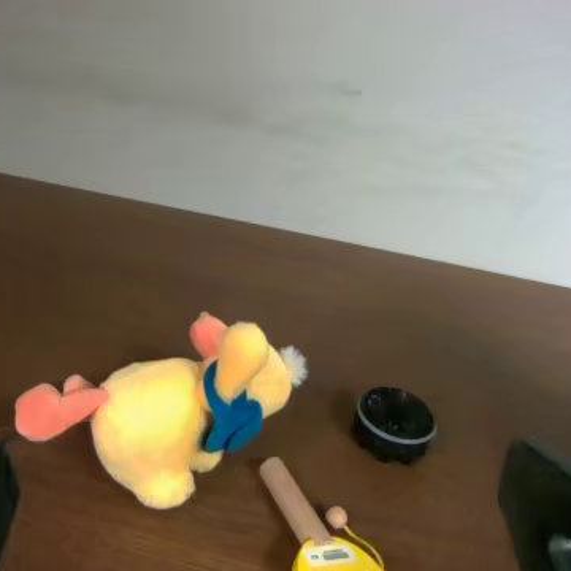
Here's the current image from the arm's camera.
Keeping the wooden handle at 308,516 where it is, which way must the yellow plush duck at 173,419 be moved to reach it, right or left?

right

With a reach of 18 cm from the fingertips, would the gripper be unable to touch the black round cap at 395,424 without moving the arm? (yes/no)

yes

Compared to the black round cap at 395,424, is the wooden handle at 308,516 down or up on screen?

down

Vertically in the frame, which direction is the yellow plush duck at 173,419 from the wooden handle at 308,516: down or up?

up

